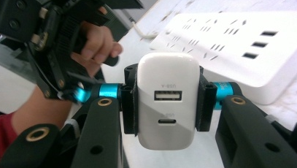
(1) Let me know the depth of the white USB charger at (168, 101). Give it in mm. No need to be exact.
Solution: 90 mm.
(2) What's the depth of the spot at (109, 87) in this frame? Give it in mm. No need to be exact.
Solution: 93 mm.
(3) Please tell me the depth of the spot at (295, 77) as seen from the camera. Give it in mm. No need to be exact.
Solution: 140 mm.
